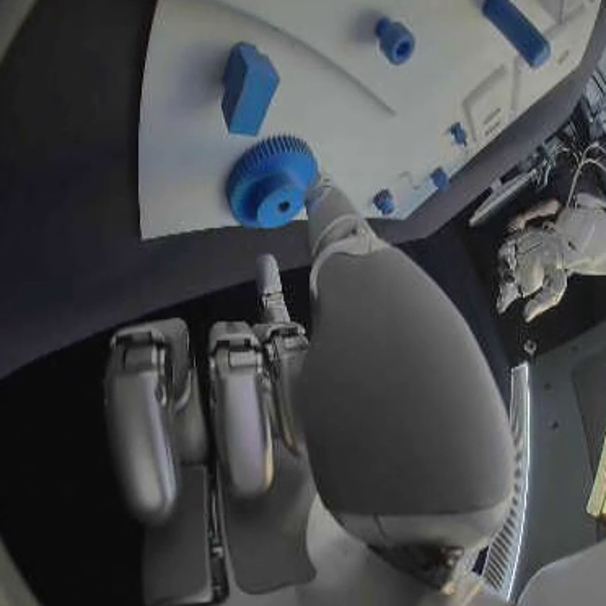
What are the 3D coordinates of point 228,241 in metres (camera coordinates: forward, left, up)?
(0.189, 0.067, 0.043)

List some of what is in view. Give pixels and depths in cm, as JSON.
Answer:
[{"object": "blue block", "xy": [248, 85], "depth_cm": 5.7}]

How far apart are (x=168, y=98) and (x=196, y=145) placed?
0.026m

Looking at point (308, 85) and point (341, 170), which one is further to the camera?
point (341, 170)

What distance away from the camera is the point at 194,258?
178 millimetres

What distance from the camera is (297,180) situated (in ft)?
0.416

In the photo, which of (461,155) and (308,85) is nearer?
(308,85)

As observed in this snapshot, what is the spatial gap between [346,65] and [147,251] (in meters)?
0.154

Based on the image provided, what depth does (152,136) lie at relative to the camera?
74mm

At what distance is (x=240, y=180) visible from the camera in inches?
4.48

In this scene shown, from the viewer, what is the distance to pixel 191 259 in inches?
6.97

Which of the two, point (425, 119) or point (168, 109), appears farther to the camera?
point (425, 119)

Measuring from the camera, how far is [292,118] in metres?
0.103

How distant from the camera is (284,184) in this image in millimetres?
117

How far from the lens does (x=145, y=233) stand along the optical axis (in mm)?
117

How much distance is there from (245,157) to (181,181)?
3.7cm

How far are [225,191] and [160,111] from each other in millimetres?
62

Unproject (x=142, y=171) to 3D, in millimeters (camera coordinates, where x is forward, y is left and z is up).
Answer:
(85, 79, 50)
